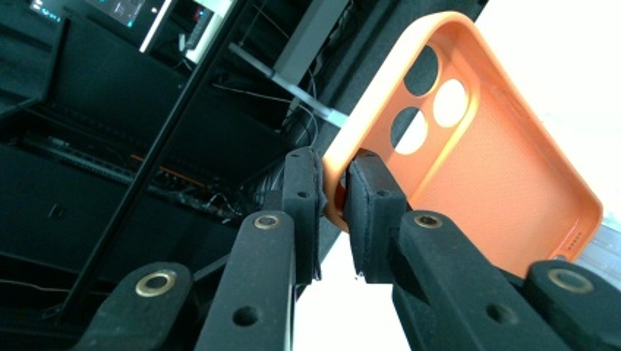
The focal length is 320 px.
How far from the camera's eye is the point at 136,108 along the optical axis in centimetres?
134.6

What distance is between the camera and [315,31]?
1.418m

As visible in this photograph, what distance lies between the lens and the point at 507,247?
0.183 m

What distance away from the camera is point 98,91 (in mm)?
1267

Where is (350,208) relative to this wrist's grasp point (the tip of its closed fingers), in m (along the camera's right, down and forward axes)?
(0.003, 0.008, -0.012)

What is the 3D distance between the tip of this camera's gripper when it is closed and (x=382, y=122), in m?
0.029

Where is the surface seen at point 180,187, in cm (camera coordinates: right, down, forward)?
(-64.8, 6.2, 158.8)

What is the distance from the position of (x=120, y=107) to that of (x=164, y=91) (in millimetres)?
220

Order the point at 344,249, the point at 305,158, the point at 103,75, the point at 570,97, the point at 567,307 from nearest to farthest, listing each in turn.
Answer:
the point at 567,307
the point at 305,158
the point at 570,97
the point at 344,249
the point at 103,75

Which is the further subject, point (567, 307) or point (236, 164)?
point (236, 164)

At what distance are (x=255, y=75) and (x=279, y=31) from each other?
237mm

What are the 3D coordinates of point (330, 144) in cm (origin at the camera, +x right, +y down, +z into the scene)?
(9.4, -14.9, 150.0)

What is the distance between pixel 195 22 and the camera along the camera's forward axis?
128.2 centimetres

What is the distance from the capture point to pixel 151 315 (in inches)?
2.09

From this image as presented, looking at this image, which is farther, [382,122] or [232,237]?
[232,237]

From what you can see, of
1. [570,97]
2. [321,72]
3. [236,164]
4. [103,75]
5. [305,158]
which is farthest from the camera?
[321,72]

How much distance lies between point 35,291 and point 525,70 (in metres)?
1.442

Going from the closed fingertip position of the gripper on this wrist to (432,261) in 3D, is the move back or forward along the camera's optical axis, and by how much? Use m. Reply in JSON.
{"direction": "back", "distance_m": 0.050}

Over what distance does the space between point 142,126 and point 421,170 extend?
1518 millimetres

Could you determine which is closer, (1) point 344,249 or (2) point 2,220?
(1) point 344,249

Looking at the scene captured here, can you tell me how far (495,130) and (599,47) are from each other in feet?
0.397

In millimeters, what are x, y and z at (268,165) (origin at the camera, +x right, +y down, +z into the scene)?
(-222, -52, 1704)

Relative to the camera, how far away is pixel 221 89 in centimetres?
152.3

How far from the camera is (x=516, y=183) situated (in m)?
0.168

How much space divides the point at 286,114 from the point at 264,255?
5.694ft

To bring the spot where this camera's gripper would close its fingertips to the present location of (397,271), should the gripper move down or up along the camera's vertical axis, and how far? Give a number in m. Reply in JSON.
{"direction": "down", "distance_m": 0.022}

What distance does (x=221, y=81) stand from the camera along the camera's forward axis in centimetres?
152.4
